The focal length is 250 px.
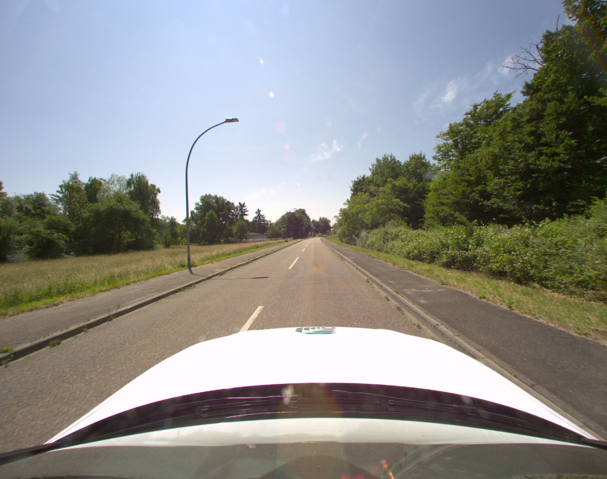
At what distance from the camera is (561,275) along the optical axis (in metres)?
5.85

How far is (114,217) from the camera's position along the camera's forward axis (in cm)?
4539

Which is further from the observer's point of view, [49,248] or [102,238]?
[102,238]

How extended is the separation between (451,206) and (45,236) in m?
52.1

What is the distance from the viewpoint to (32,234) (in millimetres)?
35226

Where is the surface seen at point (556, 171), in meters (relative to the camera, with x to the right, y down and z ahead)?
(16.31, -4.33, 15.13)

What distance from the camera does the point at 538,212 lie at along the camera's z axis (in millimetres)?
16175

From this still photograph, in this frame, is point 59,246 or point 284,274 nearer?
point 284,274

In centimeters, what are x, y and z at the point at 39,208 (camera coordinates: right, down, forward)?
(-5777, -675, 5594)

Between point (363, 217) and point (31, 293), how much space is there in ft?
104

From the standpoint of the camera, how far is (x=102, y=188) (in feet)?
197

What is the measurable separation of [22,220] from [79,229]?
6.84 m

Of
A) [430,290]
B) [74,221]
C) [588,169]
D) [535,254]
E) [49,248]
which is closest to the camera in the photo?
[430,290]

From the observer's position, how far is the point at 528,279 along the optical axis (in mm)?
7008

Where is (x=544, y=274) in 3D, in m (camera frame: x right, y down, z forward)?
(6.50, 0.93, 6.39)

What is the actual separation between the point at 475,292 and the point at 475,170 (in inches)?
832

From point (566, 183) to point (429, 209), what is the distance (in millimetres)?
15675

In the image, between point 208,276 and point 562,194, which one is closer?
point 208,276

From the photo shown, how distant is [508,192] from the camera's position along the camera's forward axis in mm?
16274

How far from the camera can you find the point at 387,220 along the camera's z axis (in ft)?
92.2

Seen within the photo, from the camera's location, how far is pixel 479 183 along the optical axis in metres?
23.0

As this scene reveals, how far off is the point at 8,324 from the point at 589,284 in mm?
12190

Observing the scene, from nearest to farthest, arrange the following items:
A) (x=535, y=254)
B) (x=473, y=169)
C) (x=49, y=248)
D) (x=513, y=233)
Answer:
(x=535, y=254), (x=513, y=233), (x=473, y=169), (x=49, y=248)
